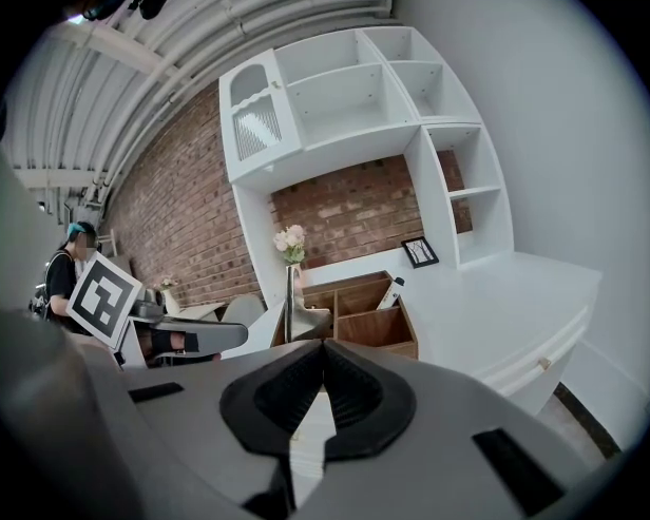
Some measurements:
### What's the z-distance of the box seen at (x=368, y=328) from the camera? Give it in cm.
21.5 cm.

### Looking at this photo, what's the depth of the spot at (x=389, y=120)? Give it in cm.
The spot at (x=389, y=120) sits about 55.0 cm away.

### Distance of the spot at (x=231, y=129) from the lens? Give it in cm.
Estimated at 47.4 cm.

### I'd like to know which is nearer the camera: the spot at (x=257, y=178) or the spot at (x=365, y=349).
The spot at (x=365, y=349) sits closer.

